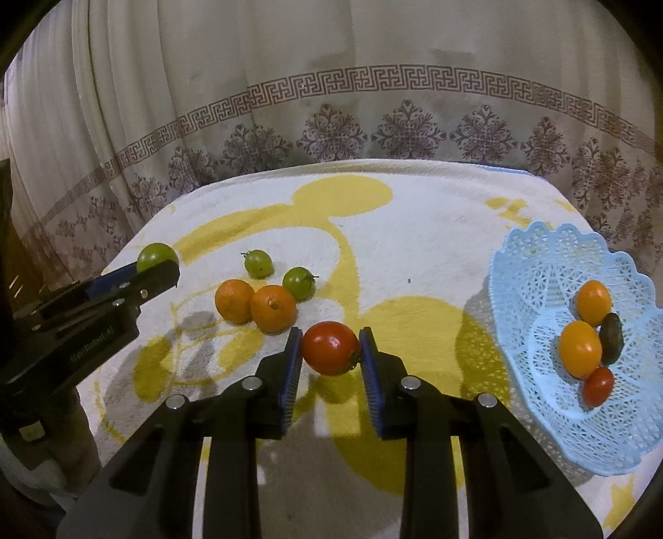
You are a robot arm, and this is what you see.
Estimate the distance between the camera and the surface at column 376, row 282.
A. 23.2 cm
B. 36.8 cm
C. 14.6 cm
A. 23.2 cm

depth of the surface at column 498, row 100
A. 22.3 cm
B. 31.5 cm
B. 31.5 cm

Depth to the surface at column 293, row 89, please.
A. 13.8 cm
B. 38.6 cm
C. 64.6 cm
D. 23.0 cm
B. 38.6 cm

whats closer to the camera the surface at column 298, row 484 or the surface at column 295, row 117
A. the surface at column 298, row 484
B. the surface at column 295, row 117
A. the surface at column 298, row 484

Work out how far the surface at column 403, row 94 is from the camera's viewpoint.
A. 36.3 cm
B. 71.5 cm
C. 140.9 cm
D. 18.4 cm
A. 36.3 cm

